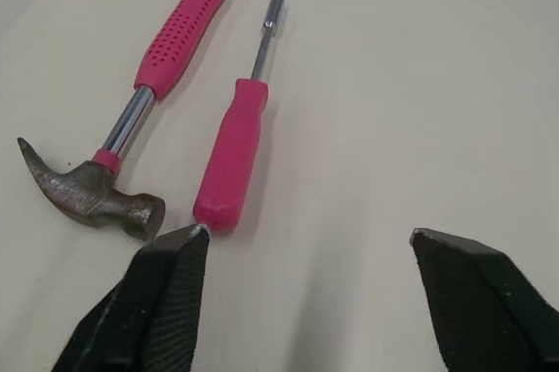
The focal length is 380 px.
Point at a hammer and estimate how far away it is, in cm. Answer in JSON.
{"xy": [84, 194], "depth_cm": 15.7}
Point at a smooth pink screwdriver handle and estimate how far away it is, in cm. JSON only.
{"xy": [167, 57], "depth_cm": 19.7}
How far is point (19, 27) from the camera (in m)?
0.21
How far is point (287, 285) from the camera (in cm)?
15.7
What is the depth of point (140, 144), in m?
0.18
